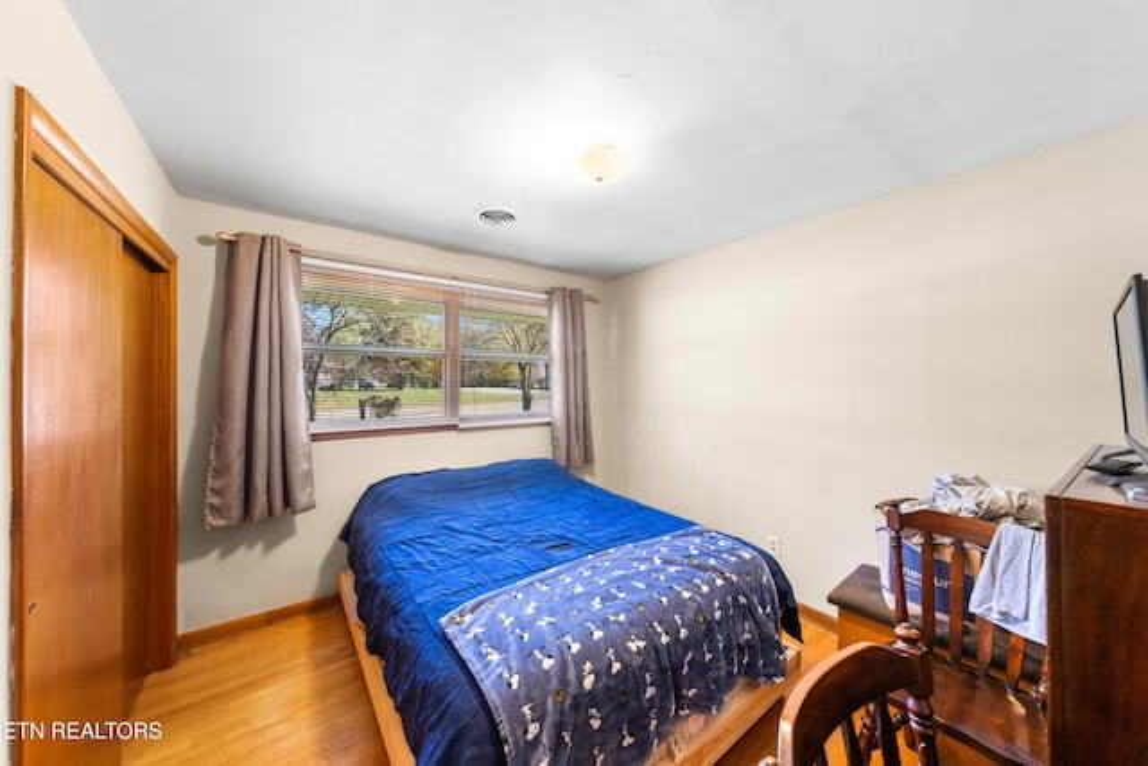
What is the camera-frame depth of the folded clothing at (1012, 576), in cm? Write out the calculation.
Edge pixels: (1007, 522), (1007, 631)
Actual size across the view ≈ 29.8 cm
Size in the image = 631 − 522 = 109 px
Focal length ≈ 410 px
Depth = focal length × actual size / size in the image = 410 × 29.8 / 109 = 112.1 cm
